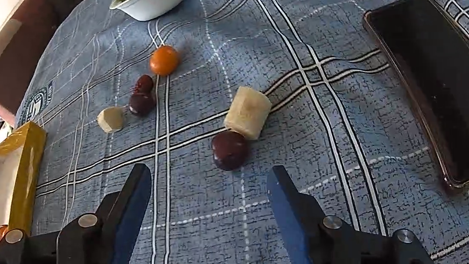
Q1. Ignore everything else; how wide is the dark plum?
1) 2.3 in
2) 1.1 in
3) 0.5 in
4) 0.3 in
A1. 2) 1.1 in

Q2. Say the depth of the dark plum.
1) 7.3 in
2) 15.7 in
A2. 1) 7.3 in

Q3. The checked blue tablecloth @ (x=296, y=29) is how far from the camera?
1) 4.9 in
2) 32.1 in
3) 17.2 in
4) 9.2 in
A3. 4) 9.2 in

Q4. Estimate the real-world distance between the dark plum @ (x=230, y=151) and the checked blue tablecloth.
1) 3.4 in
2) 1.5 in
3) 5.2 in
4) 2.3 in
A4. 3) 5.2 in

